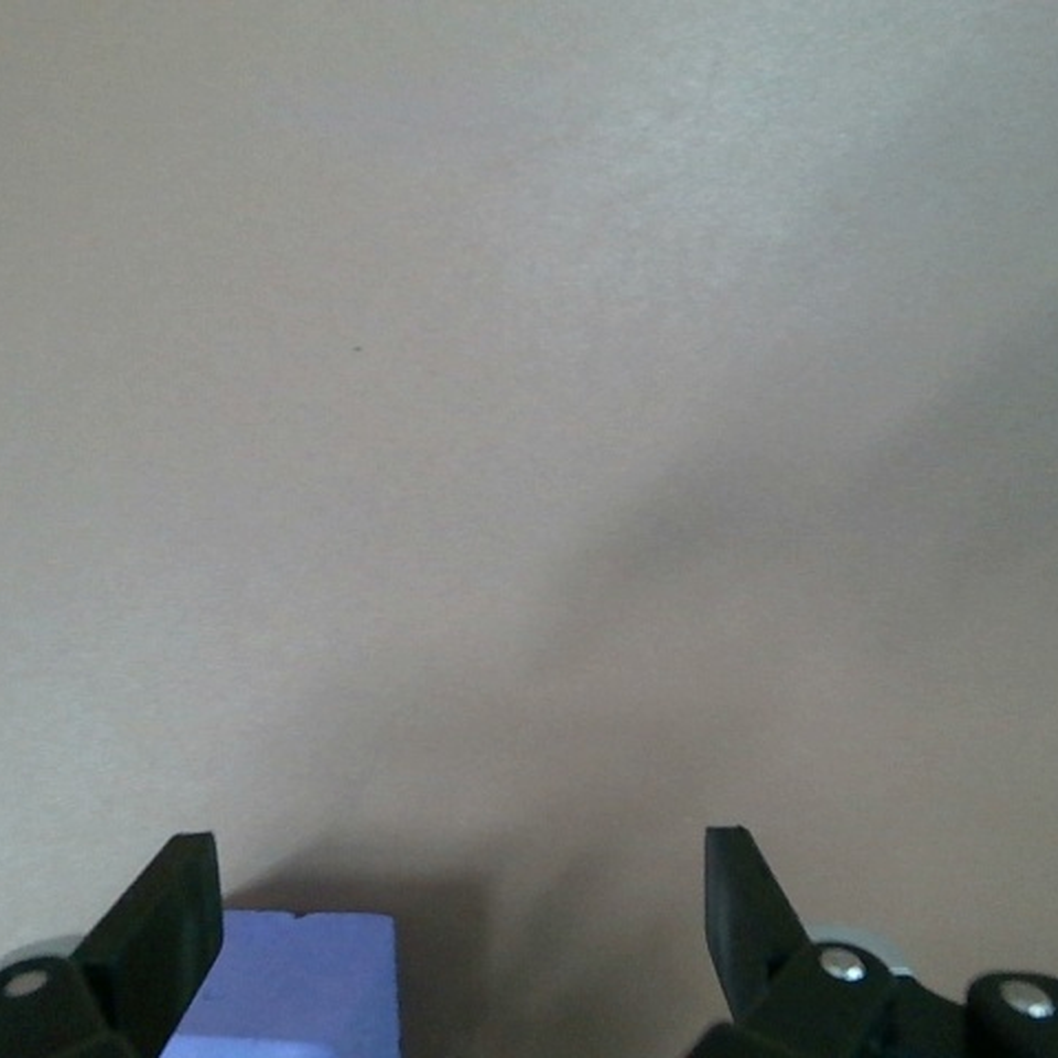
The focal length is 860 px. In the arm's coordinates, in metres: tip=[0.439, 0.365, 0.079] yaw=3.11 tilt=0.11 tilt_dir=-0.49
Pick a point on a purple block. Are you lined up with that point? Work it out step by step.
Purple block: pixel (303, 986)
Where the gripper would land: (510, 718)
Error right in the picture ≈ -0.051 m
Error up in the picture ≈ -0.060 m
Picture right, in the arm's axes = (cos(yaw), sin(yaw)) = (cos(3.11), sin(3.11)) = (-1.000, 0.032)
Picture up, in the arm's axes = (-sin(yaw), cos(yaw)) = (-0.032, -1.000)
Move = error right · picture right + error up · picture up = -0.051 · (-1.000, 0.032) + (-0.060) · (-0.032, -1.000) = (0.053, 0.058) m
New position = tip + move = (0.439, 0.365) + (0.053, 0.058) = (0.492, 0.423) m
Length of the move = √(0.053² + 0.058²) = 0.079 m
Lined up (within 0.02 m)? 0.079 ≥ 0.02, so no
